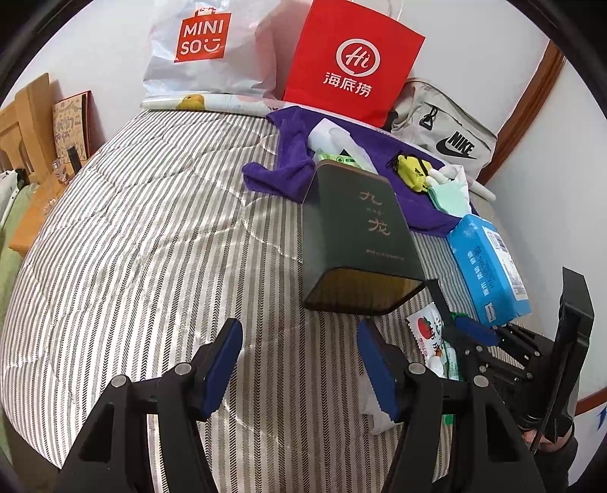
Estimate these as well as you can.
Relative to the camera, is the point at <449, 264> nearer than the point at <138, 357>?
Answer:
No.
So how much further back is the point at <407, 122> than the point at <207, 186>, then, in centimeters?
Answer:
19.2 centimeters.
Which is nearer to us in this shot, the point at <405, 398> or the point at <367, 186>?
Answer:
The point at <405, 398>.
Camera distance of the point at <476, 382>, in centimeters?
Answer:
6.0 centimeters.
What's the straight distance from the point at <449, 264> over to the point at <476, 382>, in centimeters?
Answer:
25.5 centimeters.
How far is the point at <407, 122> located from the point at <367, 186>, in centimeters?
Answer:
38.9 centimeters.
